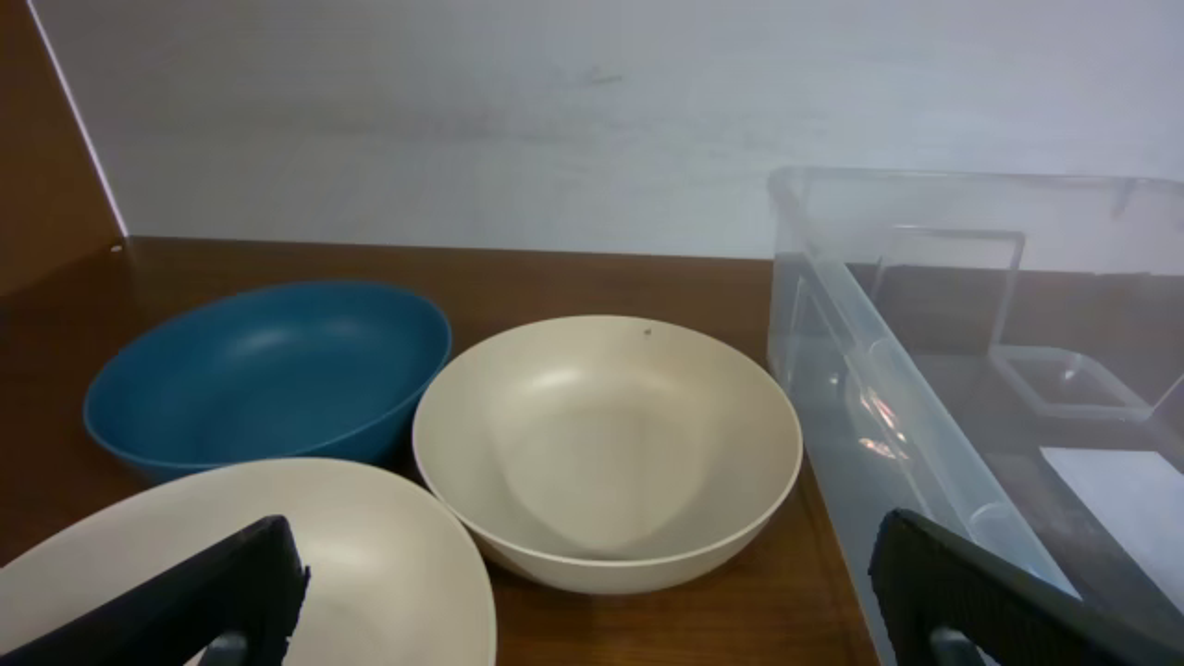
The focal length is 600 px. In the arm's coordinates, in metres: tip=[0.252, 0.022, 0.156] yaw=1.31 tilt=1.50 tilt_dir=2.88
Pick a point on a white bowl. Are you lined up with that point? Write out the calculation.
White bowl: pixel (605, 435)
Going straight down, the gripper lands: below the image
Gap right in the image ≈ 0.011 m
Gap up in the image ≈ 0.224 m
Image right, in the arm's axes = (cos(yaw), sin(yaw)) = (cos(1.31), sin(1.31)) = (0.258, 0.966)
Image up, in the arm's axes = (-sin(yaw), cos(yaw)) = (-0.966, 0.258)
Move = gap right × image right + gap up × image up = 0.011 × (0.258, 0.966) + 0.224 × (-0.966, 0.258) = (-0.214, 0.068) m
Target = tip + move = (0.252, 0.022) + (-0.214, 0.068) = (0.038, 0.090) m
Distance to move = √((-0.214)² + 0.068²) = 0.225 m
Lined up (within 0.02 m)? 0.225 ≥ 0.02, so no
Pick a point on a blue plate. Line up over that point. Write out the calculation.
Blue plate: pixel (285, 372)
Going straight down, the gripper lands: below the image
Gap right in the image ≈ -0.216 m
Gap up in the image ≈ 0.289 m
Image right, in the arm's axes = (cos(yaw), sin(yaw)) = (cos(1.31), sin(1.31)) = (0.258, 0.966)
Image up, in the arm's axes = (-sin(yaw), cos(yaw)) = (-0.966, 0.258)
Move = gap right × image right + gap up × image up = -0.216 × (0.258, 0.966) + 0.289 × (-0.966, 0.258) = (-0.335, -0.134) m
Target = tip + move = (0.252, 0.022) + (-0.335, -0.134) = (-0.083, -0.112) m
Distance to move = √((-0.335)² + (-0.134)²) = 0.361 m
Lined up already (within 0.02 m)? 0.361 ≥ 0.02, so no
